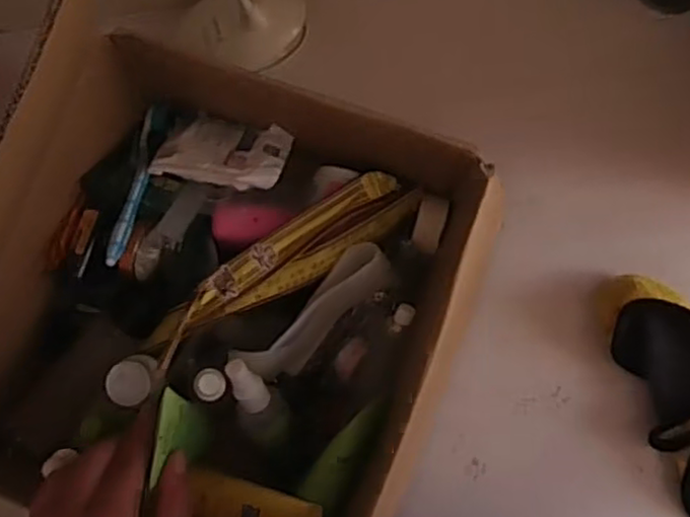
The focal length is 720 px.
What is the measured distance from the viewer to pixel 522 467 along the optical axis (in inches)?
22.83

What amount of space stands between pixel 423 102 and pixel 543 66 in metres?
0.110

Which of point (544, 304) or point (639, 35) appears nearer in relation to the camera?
point (544, 304)

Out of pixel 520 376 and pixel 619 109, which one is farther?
pixel 619 109

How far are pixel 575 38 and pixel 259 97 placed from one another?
0.305m

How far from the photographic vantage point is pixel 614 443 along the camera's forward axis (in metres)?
0.579

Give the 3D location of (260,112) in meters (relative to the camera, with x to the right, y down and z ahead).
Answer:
(-0.064, -0.111, 0.541)

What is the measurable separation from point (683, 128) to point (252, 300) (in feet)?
1.313

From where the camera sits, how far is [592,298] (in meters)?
0.579

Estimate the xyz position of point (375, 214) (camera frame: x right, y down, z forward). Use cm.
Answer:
(2.3, -3.3, 54.1)

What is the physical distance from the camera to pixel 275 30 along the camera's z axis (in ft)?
1.903

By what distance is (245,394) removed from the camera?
1.610 ft

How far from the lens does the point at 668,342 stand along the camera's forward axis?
559 millimetres

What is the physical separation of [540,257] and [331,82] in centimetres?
24.4

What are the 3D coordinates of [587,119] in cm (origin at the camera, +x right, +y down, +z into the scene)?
(21.4, -12.4, 66.0)

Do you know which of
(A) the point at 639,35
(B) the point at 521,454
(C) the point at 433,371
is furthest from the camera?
(A) the point at 639,35

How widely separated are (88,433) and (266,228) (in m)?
0.191

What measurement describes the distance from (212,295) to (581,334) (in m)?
0.292

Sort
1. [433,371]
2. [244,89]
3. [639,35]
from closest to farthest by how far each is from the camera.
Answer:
[433,371]
[244,89]
[639,35]

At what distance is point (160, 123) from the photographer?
0.591 meters

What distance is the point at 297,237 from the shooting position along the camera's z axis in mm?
523

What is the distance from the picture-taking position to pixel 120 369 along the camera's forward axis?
1.580ft

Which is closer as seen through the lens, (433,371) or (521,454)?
(433,371)
